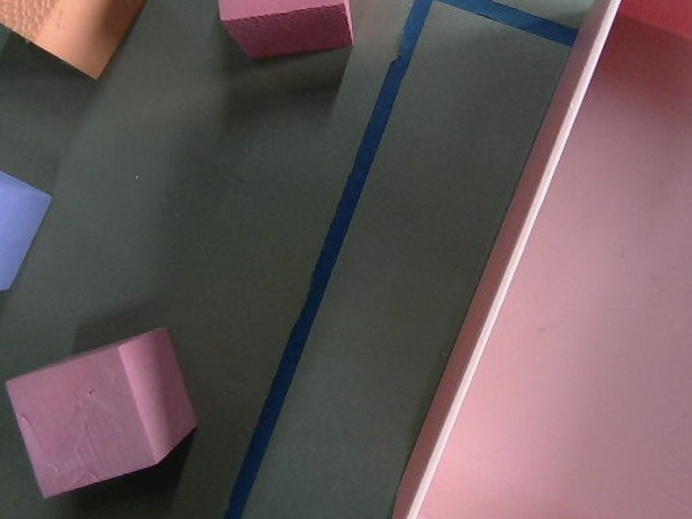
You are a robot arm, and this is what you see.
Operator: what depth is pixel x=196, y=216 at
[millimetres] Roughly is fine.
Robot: 346 millimeters
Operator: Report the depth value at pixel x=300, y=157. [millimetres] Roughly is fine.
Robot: 340 millimeters
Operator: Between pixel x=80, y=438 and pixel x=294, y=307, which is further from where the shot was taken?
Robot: pixel x=294, y=307
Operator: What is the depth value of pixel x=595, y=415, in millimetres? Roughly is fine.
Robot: 328 millimeters
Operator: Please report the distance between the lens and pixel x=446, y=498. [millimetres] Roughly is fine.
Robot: 336 millimeters
